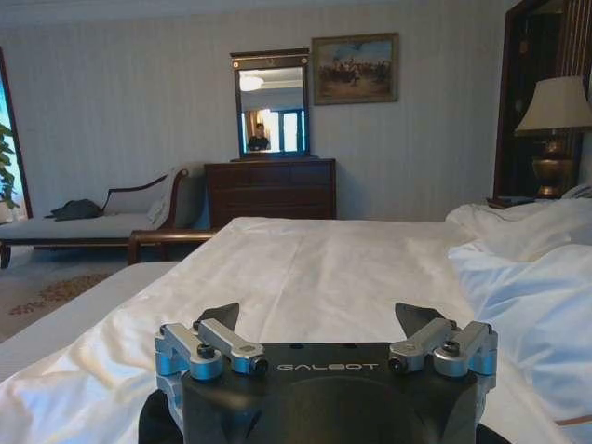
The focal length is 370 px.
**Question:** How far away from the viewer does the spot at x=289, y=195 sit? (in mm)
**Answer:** The camera is 3199 millimeters from the spot at x=289, y=195.

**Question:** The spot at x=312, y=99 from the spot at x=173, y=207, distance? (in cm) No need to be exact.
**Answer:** 162 centimeters or so.

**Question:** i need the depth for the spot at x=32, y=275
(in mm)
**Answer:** About 3001 millimeters from the camera.

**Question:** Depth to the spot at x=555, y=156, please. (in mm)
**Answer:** The spot at x=555, y=156 sits about 2211 millimeters away.

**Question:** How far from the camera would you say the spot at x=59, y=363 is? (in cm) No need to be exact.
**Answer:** The camera is 62 centimeters from the spot at x=59, y=363.

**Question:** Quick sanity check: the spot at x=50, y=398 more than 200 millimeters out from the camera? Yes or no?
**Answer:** yes

